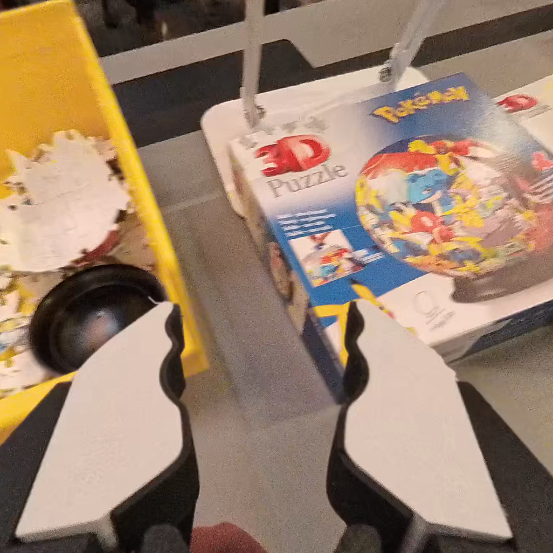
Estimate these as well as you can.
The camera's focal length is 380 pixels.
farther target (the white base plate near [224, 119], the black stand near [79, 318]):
the white base plate
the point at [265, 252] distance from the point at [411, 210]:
3.8 inches
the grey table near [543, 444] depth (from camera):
7.9 inches
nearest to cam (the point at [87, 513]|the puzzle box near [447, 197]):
the point at [87, 513]
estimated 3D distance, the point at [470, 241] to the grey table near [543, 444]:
4.8 inches
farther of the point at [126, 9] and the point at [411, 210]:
the point at [126, 9]
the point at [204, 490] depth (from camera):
7.5 inches
